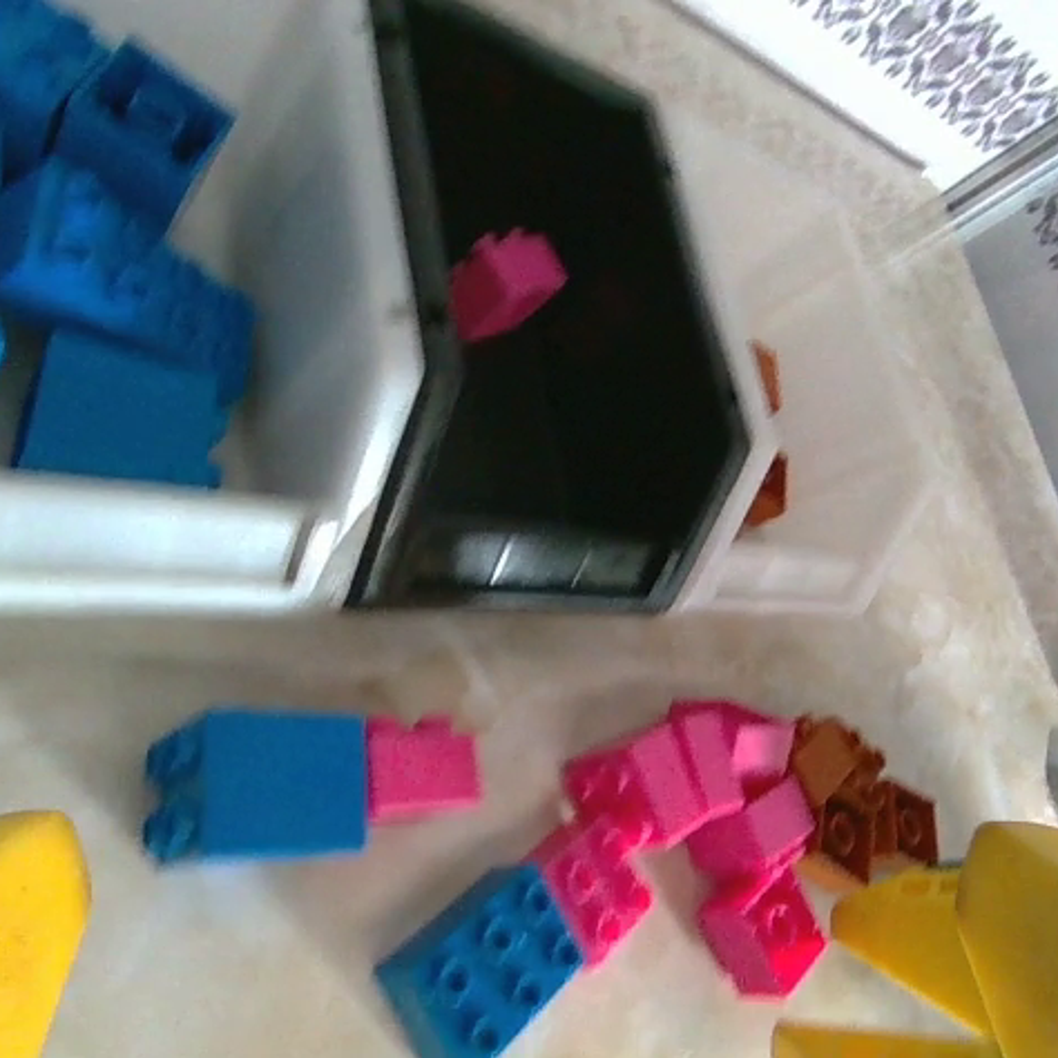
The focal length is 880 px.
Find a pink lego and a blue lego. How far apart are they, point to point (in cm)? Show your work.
Pink lego: at (422, 771), depth ≈ 21.7 cm
Blue lego: at (472, 980), depth ≈ 21.4 cm
Offset across the image ≈ 5.2 cm
Depth offset = 21.7 - 21.4 = 0.3 cm
Distance = sqrt(offset across the image^2 + depth offset^2) = sqrt(5.2^2 + 0.3^2) = 5.2 cm
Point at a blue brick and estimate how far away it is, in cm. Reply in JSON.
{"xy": [139, 123], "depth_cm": 22.0}
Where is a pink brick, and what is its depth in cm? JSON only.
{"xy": [601, 893], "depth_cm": 25.2}
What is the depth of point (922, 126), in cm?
71.0
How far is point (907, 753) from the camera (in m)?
0.41
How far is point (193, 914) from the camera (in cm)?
20.3
